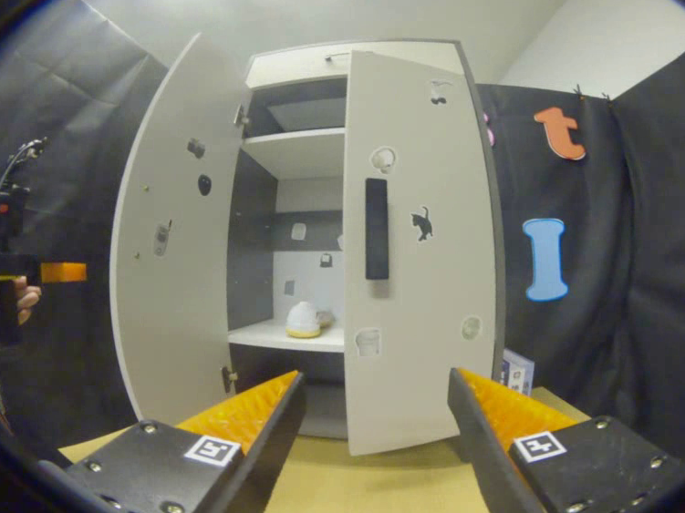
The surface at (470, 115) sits 45.4 centimeters from the camera.
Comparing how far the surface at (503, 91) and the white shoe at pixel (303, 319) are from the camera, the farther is the surface at (503, 91).
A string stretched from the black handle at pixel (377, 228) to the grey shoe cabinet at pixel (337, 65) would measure 50.1 centimeters.
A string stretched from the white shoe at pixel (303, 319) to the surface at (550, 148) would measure 105.0 centimeters.
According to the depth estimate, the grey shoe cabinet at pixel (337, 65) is 54.9 centimeters from the camera.
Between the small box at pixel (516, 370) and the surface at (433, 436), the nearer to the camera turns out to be the surface at (433, 436).
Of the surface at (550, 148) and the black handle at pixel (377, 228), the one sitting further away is the surface at (550, 148).
